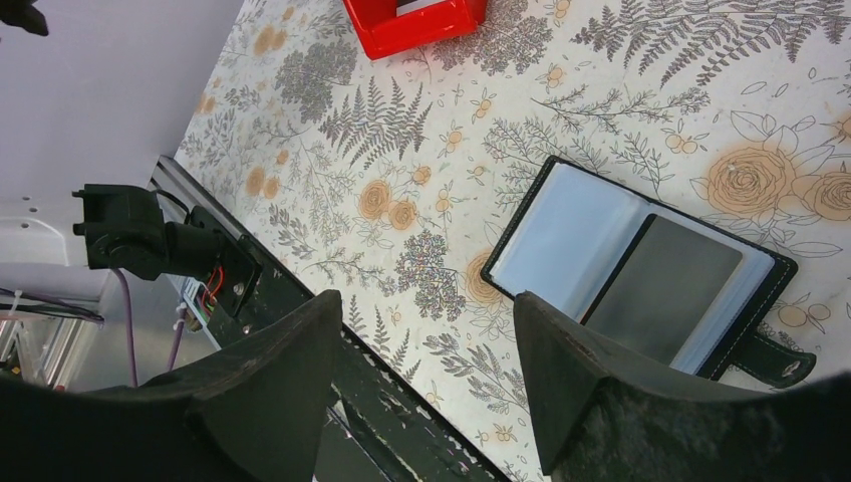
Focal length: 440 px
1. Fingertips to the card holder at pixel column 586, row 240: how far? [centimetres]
That's about 16.8 centimetres.
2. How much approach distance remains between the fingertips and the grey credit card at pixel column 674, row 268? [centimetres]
Something like 6.7 centimetres.
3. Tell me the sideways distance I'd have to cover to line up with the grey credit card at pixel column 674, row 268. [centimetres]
Roughly 14.1 centimetres to the right for the grey credit card at pixel column 674, row 268.
